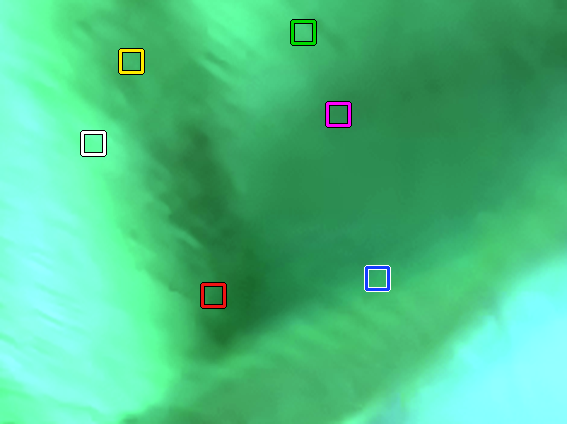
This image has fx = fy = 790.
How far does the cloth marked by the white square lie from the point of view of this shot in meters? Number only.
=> 0.125
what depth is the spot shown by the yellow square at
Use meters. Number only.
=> 0.118
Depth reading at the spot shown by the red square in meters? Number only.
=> 0.130
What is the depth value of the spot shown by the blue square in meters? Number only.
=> 0.118
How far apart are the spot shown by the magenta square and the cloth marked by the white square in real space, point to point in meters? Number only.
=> 0.039
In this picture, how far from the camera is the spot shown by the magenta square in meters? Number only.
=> 0.113
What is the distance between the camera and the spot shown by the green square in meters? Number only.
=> 0.109
